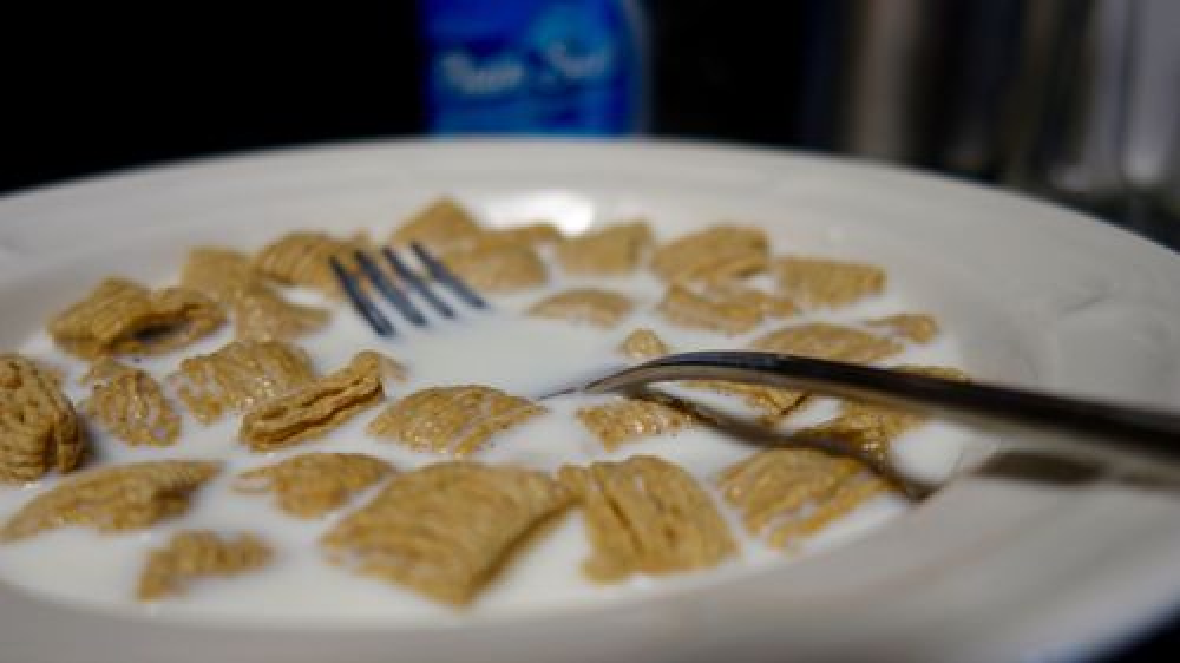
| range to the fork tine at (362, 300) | 261 mm |
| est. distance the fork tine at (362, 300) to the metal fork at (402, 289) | 11 mm |
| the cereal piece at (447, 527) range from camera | 188 mm |
